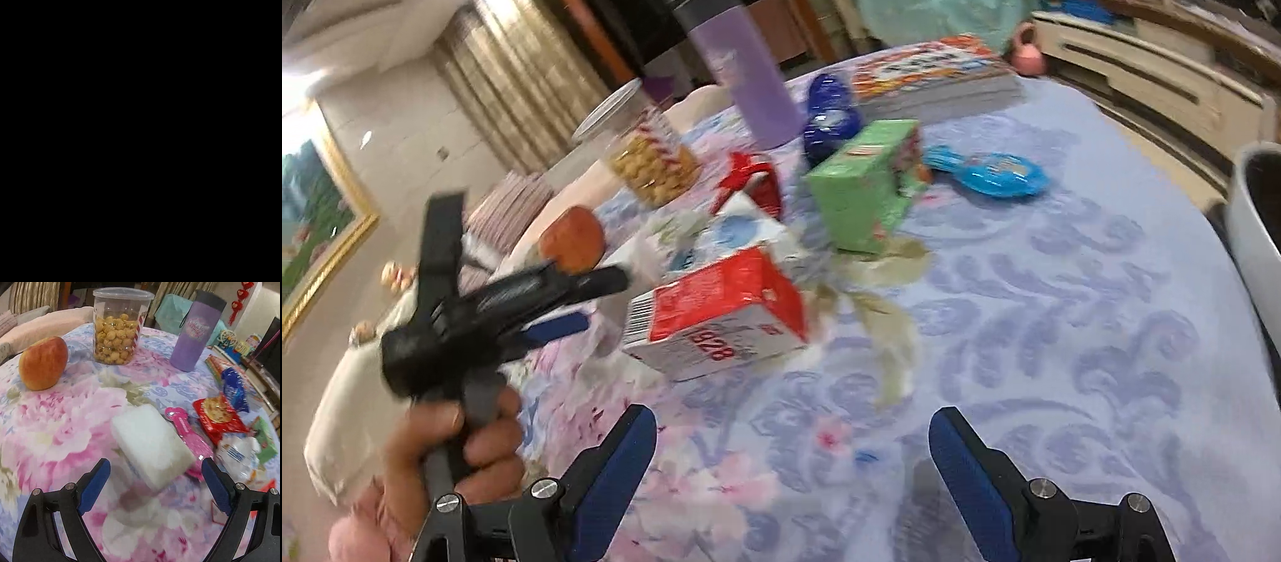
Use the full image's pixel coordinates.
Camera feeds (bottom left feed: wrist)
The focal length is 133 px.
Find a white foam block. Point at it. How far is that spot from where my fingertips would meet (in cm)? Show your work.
Where the fingertips would meet: at (154, 458), depth ≈ 13.1 cm
White foam block: at (152, 441), depth ≈ 11.4 cm
Ahead = object depth − fingertip depth = 11.4 − 13.1 = -1.7 cm
Right of the fingertips ≈ -0.1 cm
Down from the fingertips ≈ -1.9 cm
Total distance = √(ahead² + right² + down²) = √((-1.7)² + (-0.1)² + (-1.9)²) = 2.6 cm
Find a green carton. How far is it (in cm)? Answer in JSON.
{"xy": [265, 441], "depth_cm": 15.2}
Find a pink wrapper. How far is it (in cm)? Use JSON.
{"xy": [191, 437], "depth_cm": 15.4}
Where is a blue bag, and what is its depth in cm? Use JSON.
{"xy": [234, 390], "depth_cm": 20.7}
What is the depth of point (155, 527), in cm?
9.9
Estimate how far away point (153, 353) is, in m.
0.293
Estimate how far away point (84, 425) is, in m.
0.139
